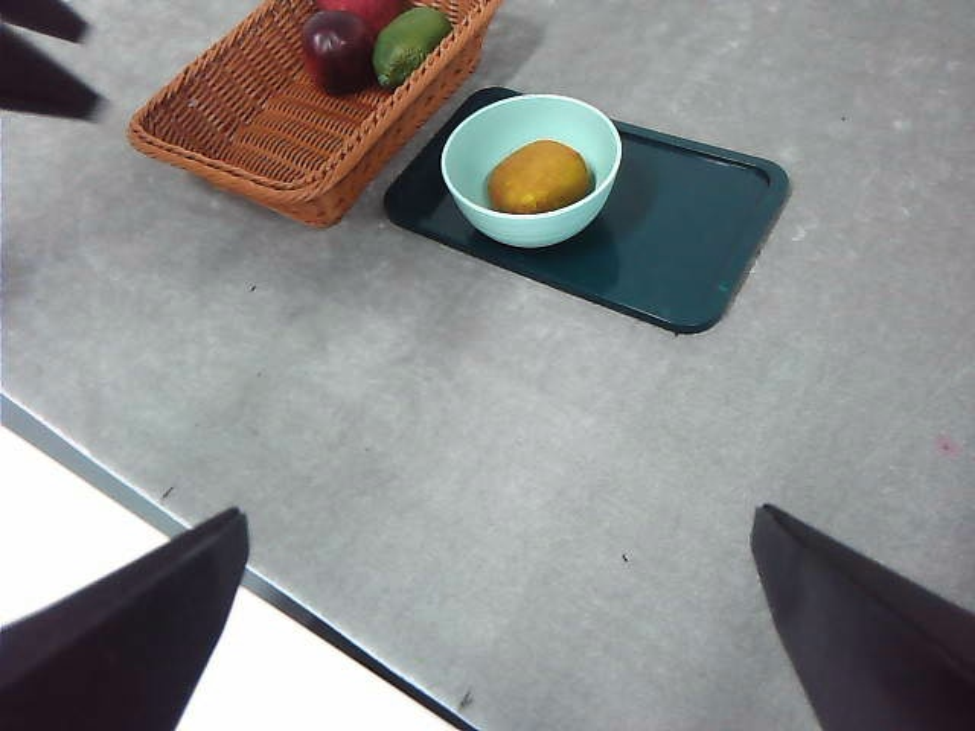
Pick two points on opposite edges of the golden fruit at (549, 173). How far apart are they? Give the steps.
True size ≈ 7.1 cm
Edge pixels: (487, 194), (585, 162)
Apparent size = √((585 − 487)² + (194 − 162)²) = 103 px
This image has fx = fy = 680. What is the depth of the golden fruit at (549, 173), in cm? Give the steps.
Distance from the camera = focal length × true size ÷ apparent size = 680 × 7.1 ÷ 103 = 46.9 cm
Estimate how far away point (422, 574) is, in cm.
37.4
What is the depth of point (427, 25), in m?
0.55
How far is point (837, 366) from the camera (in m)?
0.41
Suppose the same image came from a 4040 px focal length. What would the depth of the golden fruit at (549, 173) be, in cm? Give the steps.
Distance from the camera = focal length × true size ÷ apparent size = 4040 × 7.1 ÷ 103 = 278.5 cm
